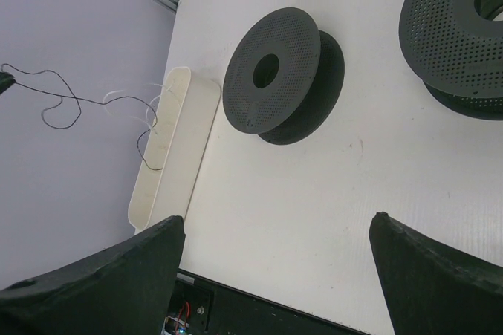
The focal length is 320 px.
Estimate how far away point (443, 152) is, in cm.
35.9
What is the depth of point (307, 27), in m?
0.442
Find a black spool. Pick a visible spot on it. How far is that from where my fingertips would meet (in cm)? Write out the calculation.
Where the fingertips would meet: pixel (272, 216), depth ≈ 14.9 cm
Black spool: pixel (284, 79), depth ≈ 45.6 cm
Ahead = object depth − fingertip depth = 45.6 − 14.9 = 30.7 cm
Right of the fingertips ≈ 1.4 cm
Down from the fingertips ≈ -15.8 cm
Straight-line distance = √(ahead² + right² + down²) = √(30.7² + 1.4² + (-15.8)²) = 34.6 cm
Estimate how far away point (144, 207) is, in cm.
69.9
